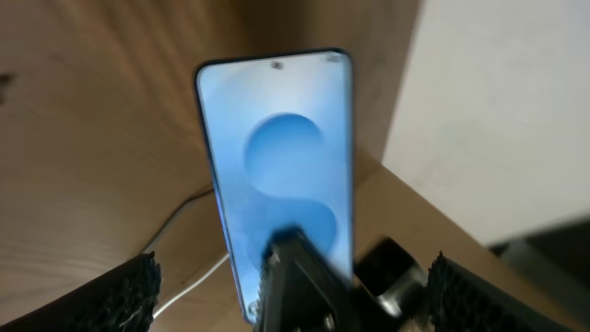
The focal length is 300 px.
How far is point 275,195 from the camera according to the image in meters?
0.160

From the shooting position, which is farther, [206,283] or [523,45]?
[206,283]

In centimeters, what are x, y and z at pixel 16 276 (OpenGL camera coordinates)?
(-22.8, -8.9, -24.1)

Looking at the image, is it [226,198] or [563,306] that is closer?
[226,198]

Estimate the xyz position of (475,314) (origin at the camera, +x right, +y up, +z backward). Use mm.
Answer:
(43, -36, -72)

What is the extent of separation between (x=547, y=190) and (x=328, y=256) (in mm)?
496

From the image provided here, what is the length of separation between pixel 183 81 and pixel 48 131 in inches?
3.57

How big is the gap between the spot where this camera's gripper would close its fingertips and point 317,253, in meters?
0.084

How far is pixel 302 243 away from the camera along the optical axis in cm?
17.1

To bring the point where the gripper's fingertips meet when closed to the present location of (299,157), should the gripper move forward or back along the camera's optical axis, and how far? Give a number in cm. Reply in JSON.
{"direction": "forward", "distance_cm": 6.1}

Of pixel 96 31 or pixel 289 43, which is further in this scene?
pixel 289 43

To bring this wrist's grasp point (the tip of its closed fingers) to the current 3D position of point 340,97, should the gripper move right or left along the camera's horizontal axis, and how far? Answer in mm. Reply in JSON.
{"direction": "right", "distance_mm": 23}

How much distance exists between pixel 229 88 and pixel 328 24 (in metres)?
0.208

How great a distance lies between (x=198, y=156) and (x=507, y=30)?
1.260 feet

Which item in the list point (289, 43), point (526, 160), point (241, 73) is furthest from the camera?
point (526, 160)

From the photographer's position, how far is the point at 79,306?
6.2 centimetres

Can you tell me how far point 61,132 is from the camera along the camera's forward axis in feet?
0.615

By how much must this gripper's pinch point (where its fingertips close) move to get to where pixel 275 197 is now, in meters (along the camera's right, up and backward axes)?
(-0.011, 0.017, -0.066)

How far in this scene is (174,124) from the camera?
0.249 m

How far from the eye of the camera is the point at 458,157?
2.014 ft

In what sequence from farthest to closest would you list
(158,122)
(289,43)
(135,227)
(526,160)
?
1. (526,160)
2. (135,227)
3. (289,43)
4. (158,122)

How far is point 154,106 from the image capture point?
22.2cm

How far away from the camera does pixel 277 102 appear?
0.142m

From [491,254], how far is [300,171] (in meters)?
0.838

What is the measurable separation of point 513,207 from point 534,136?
217mm

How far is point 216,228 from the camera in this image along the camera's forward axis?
1.427 ft

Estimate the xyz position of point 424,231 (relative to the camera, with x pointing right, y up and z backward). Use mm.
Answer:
(355, -180, -832)
